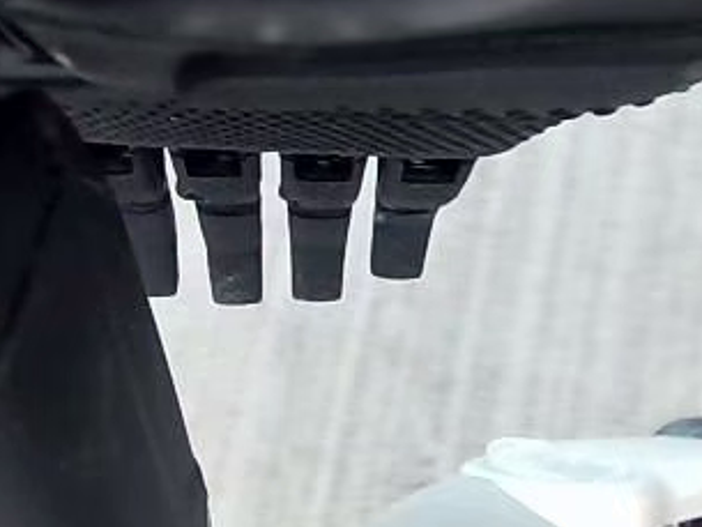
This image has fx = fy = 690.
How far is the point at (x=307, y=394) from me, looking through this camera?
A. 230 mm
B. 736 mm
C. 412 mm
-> B
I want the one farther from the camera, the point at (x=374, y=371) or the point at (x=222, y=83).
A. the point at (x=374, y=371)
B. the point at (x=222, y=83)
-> A
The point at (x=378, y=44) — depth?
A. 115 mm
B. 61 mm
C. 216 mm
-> B
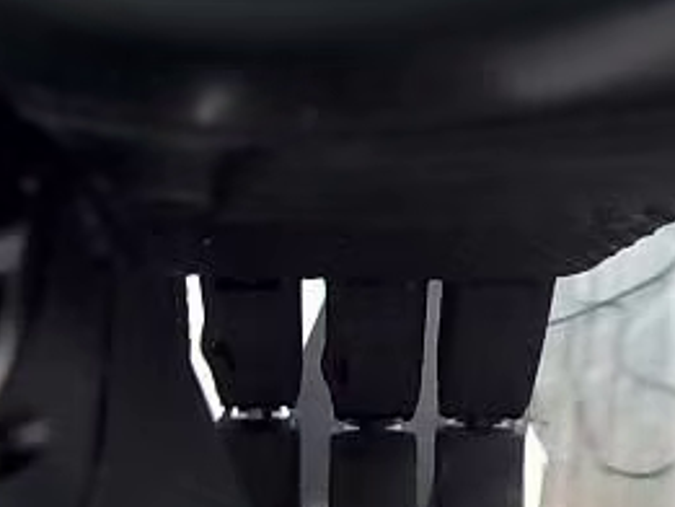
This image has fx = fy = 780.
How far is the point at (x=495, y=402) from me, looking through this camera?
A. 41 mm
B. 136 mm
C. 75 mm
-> B
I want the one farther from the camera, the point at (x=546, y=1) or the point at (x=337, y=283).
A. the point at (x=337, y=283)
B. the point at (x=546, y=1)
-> A
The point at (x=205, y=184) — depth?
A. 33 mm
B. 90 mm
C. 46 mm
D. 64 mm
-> D
